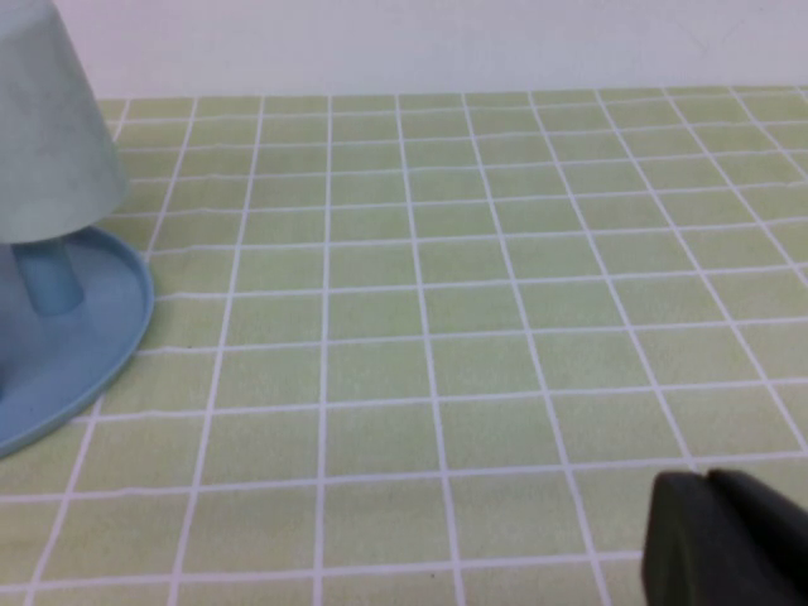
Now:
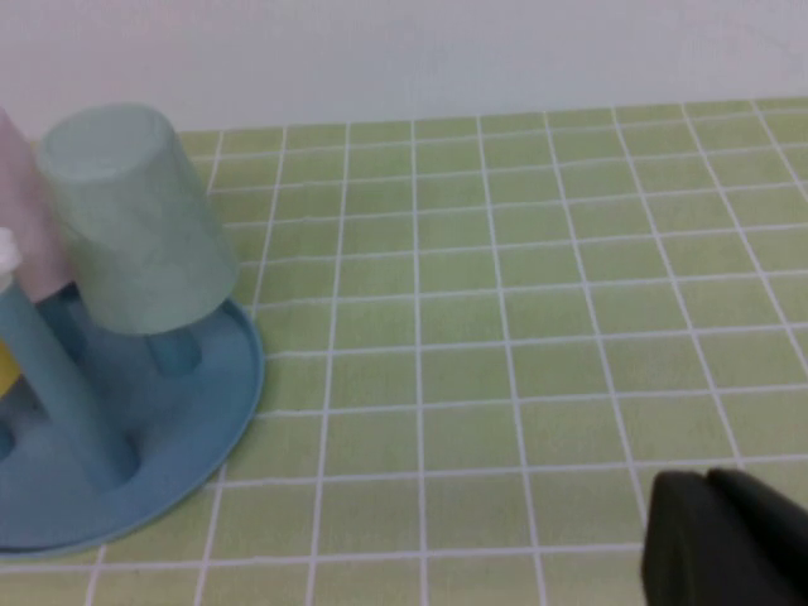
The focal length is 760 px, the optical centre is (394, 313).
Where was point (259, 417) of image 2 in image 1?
[144, 353]
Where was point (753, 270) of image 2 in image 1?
[668, 227]
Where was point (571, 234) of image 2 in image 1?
[488, 194]
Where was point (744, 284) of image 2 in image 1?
[659, 238]
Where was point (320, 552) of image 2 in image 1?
[203, 481]
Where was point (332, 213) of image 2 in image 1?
[241, 173]
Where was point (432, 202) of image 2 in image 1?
[347, 165]
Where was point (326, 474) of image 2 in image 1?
[216, 406]
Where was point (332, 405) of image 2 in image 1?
[228, 343]
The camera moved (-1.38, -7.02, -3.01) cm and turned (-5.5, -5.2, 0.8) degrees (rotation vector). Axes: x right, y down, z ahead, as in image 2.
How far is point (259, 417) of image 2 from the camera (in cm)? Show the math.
In image 1: (144, 353)
Lens distortion: small
Without the rotation = (144, 353) rotated by (5.5, 5.2, -0.8) degrees = (219, 283)
Parallax in y = 283 - 417 = -134 px
Pixels from centre = 283 - 313 = -30 px
Depth = (focal length * move down - pixels from centre * move ahead) / parallax = (760 * (-7.02) - (-30) * (-3.01)) / (-134) = (-5335.2 - 90.3) / (-134) = -5425.5 / (-134) = 40.5 cm
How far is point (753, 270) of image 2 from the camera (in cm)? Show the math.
In image 1: (668, 227)
Lens distortion: small
Without the rotation = (668, 227) rotated by (5.5, 5.2, -0.8) degrees = (752, 143)
Parallax in y = 143 - 270 = -127 px
Pixels from centre = 143 - 313 = -170 px
Depth = (focal length * move down - pixels from centre * move ahead) / parallax = (760 * (-7.02) - (-170) * (-3.01)) / (-127) = (-5335.2 - 511.7) / (-127) = -5846.9 / (-127) = 46.0 cm
